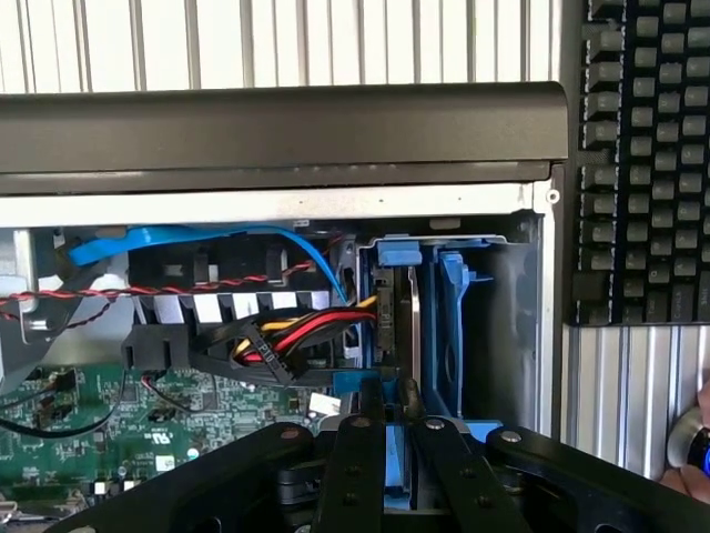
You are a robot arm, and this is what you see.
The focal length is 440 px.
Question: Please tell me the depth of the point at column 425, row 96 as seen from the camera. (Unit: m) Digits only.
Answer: 0.154

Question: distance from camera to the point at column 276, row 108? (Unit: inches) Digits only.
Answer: 6.0

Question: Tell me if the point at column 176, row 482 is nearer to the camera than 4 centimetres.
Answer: No.

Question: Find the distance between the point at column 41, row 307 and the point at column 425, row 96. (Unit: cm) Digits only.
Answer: 16.6

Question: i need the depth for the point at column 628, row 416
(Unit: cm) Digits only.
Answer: 34.8

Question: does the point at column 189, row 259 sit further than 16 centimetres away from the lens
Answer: Yes.

